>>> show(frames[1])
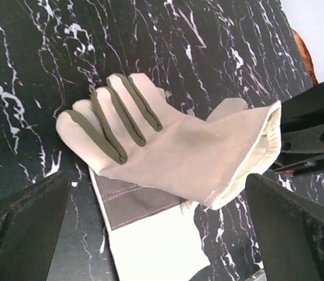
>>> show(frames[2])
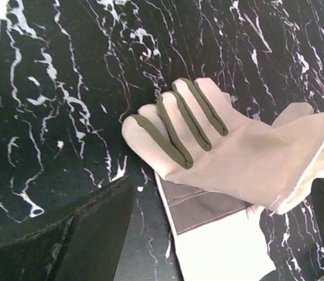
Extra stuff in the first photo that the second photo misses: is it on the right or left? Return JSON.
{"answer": "right"}
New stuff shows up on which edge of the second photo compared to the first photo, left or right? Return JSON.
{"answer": "left"}
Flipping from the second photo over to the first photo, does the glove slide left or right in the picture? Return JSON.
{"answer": "left"}
